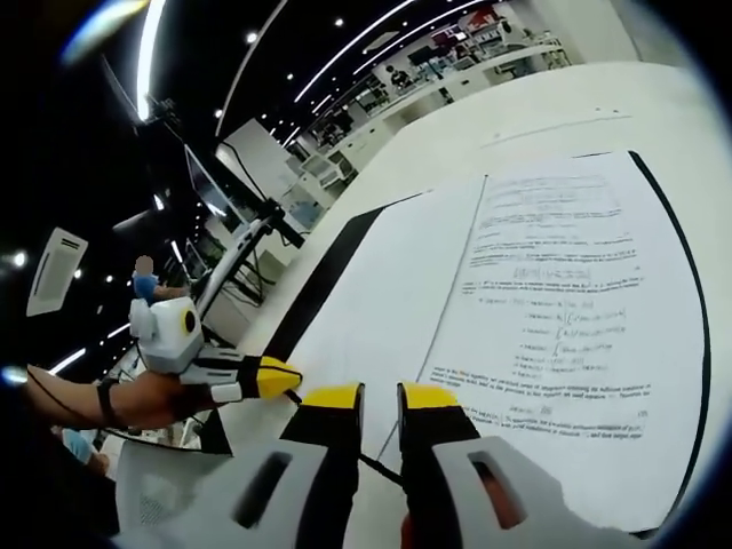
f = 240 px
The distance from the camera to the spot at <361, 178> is 66.7 cm.
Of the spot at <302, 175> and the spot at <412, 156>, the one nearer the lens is the spot at <412, 156>.
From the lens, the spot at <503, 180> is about 21.8 cm away.
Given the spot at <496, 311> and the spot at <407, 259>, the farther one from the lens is the spot at <407, 259>.
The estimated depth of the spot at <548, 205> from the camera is 15.8 cm.
